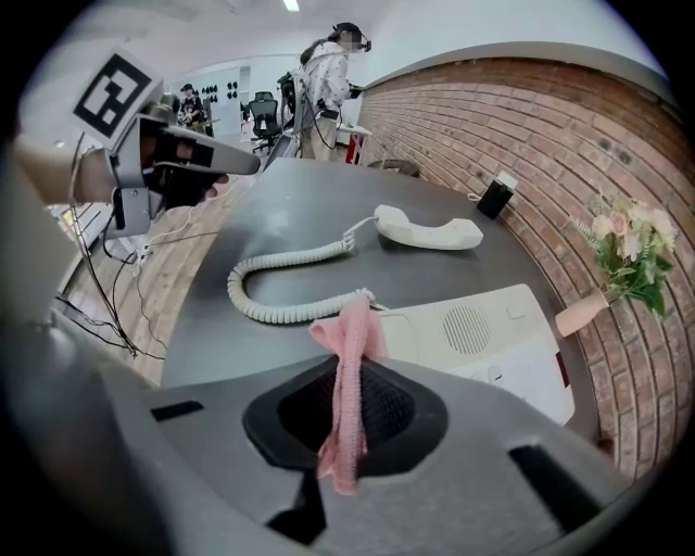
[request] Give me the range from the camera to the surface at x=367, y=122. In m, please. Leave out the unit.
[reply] 2.217
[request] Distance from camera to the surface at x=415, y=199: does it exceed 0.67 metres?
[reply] no
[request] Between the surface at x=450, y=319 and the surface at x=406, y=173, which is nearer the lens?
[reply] surface at x=450, y=319
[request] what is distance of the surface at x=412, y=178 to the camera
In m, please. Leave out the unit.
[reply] 0.477
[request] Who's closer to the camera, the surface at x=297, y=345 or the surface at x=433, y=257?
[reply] surface at x=297, y=345
